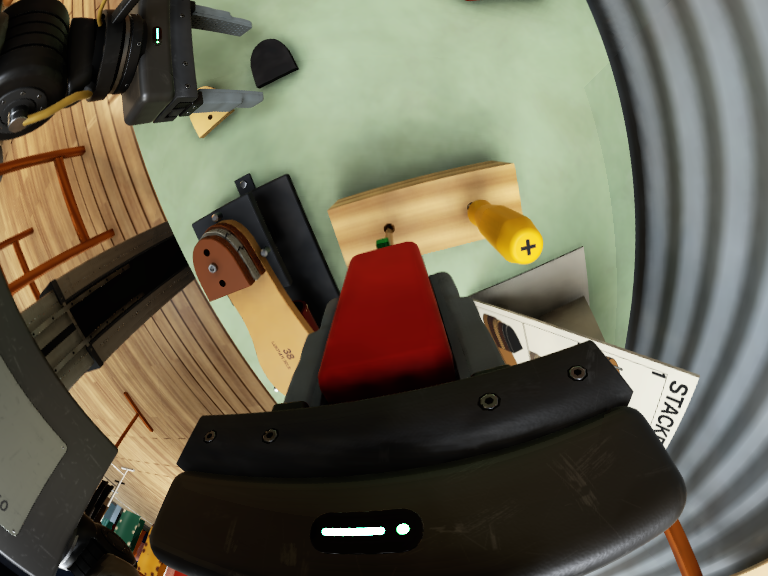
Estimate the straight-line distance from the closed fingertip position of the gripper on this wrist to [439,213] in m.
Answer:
0.157

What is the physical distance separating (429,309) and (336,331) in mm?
33

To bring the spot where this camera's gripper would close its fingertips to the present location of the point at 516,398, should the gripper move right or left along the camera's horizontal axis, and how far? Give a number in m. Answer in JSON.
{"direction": "right", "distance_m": 0.023}

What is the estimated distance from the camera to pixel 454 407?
0.056m

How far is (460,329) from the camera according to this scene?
99 millimetres

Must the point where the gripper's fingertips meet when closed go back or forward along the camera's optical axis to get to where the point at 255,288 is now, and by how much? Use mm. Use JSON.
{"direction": "forward", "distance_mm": 131}

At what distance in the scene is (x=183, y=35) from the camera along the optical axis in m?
0.128

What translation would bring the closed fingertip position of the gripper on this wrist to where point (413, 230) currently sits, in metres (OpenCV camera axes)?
(0.025, -0.064, 0.133)

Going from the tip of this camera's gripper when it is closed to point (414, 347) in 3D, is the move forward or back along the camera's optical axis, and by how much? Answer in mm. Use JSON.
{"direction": "back", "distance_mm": 70}

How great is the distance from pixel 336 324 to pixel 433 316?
0.117 feet

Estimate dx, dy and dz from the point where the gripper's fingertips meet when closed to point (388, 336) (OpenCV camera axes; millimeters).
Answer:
(-2, 8, -61)

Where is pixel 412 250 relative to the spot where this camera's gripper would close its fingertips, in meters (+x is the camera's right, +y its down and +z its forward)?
(0.011, -0.027, 0.002)

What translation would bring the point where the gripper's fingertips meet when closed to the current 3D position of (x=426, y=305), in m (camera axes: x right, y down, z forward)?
(0.011, -0.001, -0.050)

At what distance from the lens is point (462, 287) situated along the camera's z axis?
39.0 cm

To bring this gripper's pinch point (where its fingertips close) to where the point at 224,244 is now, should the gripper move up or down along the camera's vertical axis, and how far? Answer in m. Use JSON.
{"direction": "up", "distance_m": 0.045}

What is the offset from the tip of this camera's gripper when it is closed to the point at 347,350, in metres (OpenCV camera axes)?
(-0.015, 0.012, -0.062)

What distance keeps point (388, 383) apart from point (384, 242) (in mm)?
113

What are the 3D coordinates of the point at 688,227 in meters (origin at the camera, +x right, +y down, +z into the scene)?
(0.435, -0.086, 0.256)

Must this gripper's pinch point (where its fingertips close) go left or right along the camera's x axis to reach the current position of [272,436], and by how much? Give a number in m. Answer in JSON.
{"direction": "left", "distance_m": 0.030}

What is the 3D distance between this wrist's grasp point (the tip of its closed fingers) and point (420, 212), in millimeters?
152
